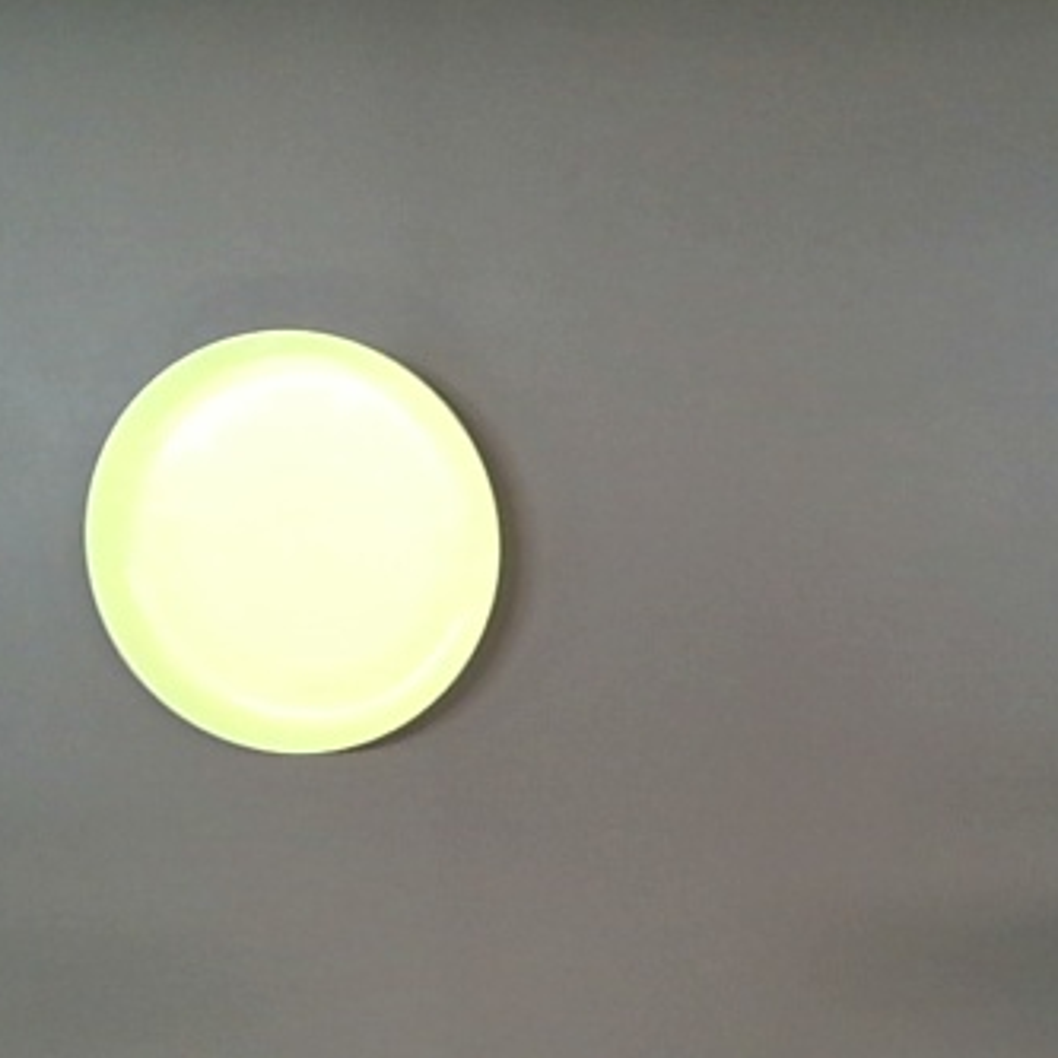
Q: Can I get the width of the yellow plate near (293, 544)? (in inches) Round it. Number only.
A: 7
